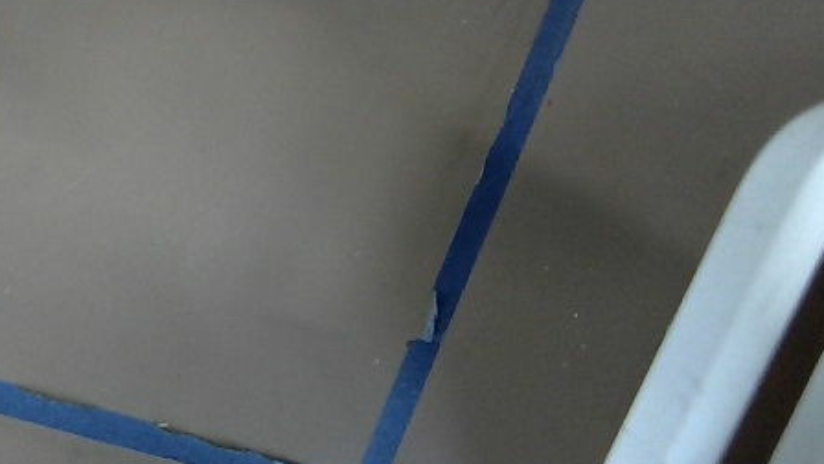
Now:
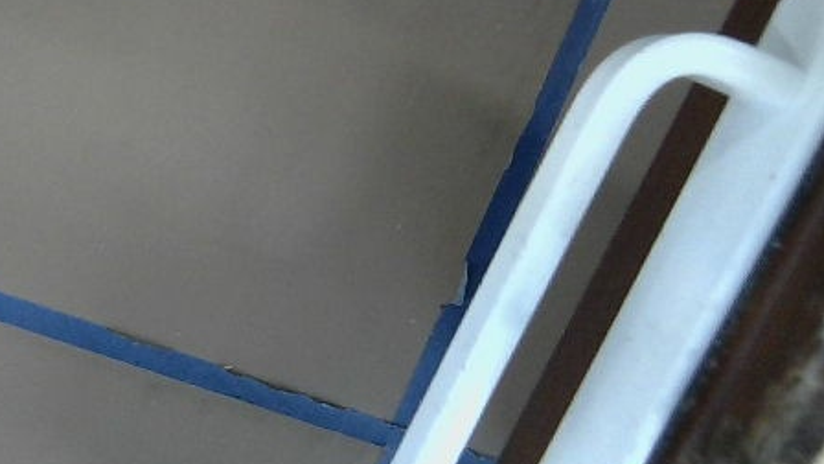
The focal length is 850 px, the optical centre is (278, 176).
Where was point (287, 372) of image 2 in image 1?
[233, 427]
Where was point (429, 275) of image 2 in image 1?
[393, 308]
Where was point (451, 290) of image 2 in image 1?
[419, 324]
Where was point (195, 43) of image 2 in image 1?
[112, 46]
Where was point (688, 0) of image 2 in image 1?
out of view
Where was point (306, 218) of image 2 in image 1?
[249, 247]
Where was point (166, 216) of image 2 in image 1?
[84, 251]
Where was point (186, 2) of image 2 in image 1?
out of view
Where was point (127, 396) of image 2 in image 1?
out of view
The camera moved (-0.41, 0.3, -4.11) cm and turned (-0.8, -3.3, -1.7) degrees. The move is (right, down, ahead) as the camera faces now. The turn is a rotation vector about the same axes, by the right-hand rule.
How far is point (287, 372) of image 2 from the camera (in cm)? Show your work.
Same point in image 1: (233, 427)
Lens distortion: small
Corrected for the turn = (233, 427) rotated by (0.8, 3.3, 1.7) degrees = (275, 413)
Shift in y = 413 - 372 = 41 px
Pixels from centre = 413 - 176 = 237 px
Depth = (focal length · move down - pixels from centre · move ahead) / shift = (850 · 0.3 - 237 · (-4.11)) / 41 = (255 - (-974.07)) / 41 = 1229.07 / 41 = 30.0 cm
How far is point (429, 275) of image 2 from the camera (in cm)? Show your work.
Same point in image 1: (393, 308)
Lens distortion: small
Corrected for the turn = (393, 308) rotated by (0.8, 3.3, 1.7) degrees = (439, 301)
Shift in y = 301 - 275 = 26 px
Pixels from centre = 301 - 176 = 125 px
Depth = (focal length · move down - pixels from centre · move ahead) / shift = (850 · 0.3 - 125 · (-4.11)) / 26 = (255 - (-513.75)) / 26 = 768.75 / 26 = 29.6 cm
